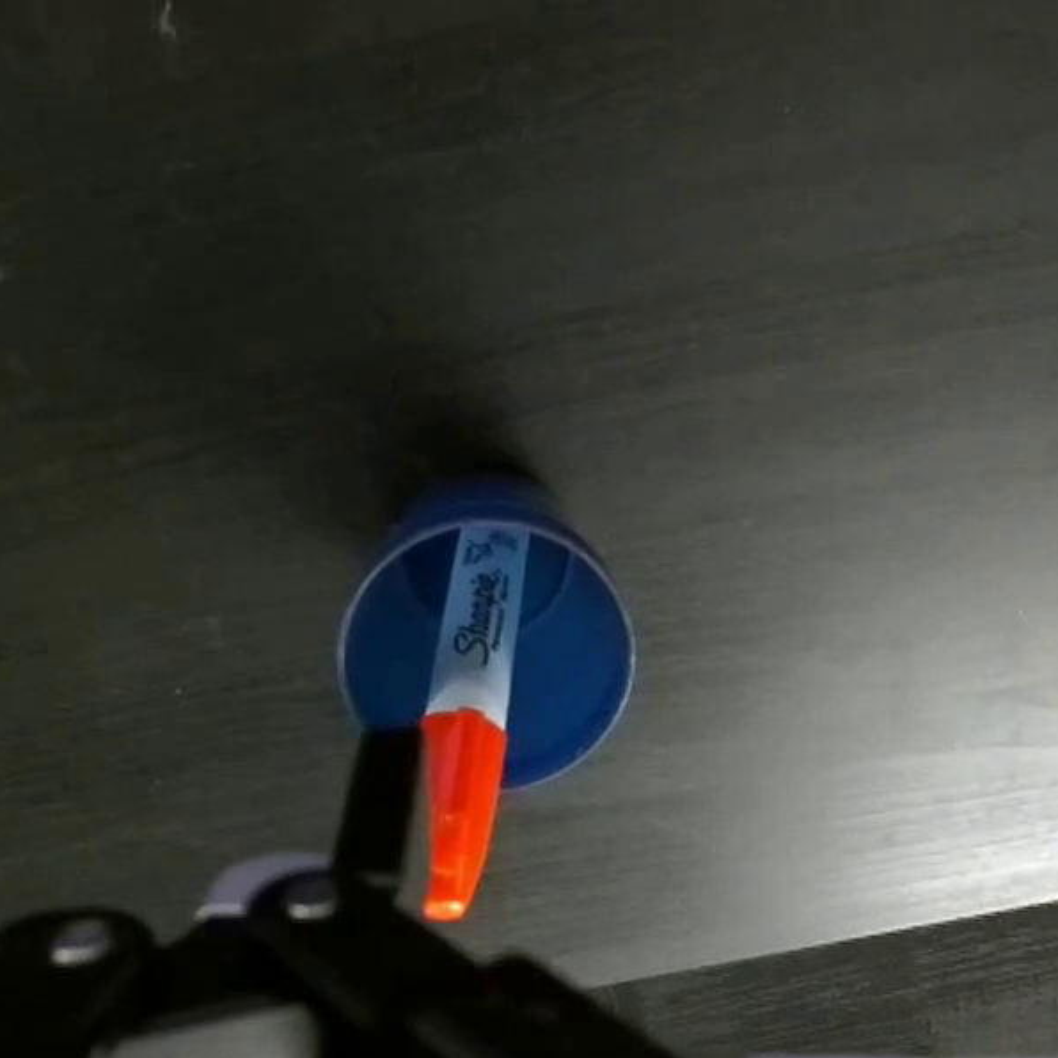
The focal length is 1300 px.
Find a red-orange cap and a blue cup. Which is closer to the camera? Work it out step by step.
Red-orange cap: at (464, 739), depth ≈ 32.4 cm
Blue cup: at (574, 641), depth ≈ 37.7 cm
Depths: 32.4 < 37.7
Closer: red-orange cap
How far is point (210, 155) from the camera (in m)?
0.356
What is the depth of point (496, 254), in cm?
37.0
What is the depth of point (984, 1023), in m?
1.448
